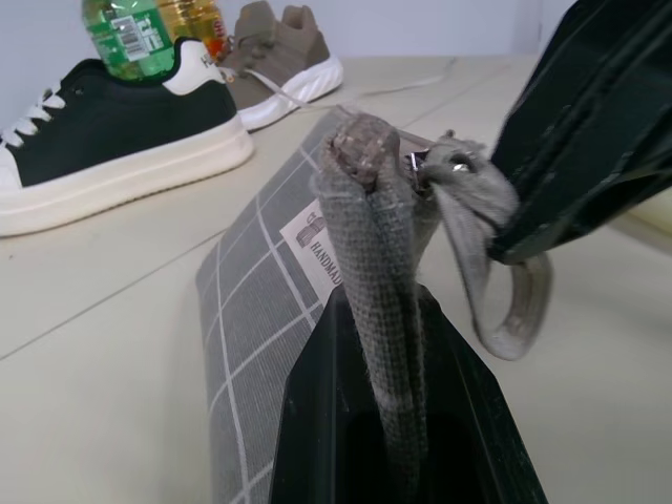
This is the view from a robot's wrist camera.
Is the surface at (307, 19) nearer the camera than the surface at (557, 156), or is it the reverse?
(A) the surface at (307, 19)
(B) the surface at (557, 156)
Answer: (B)
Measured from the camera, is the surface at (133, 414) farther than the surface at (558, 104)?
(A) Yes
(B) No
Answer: (A)
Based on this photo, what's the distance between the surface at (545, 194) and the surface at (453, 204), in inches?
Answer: 0.5in
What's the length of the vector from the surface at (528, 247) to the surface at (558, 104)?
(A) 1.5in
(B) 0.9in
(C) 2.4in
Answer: (B)
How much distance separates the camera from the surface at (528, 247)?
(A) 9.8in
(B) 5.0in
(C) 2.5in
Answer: (C)
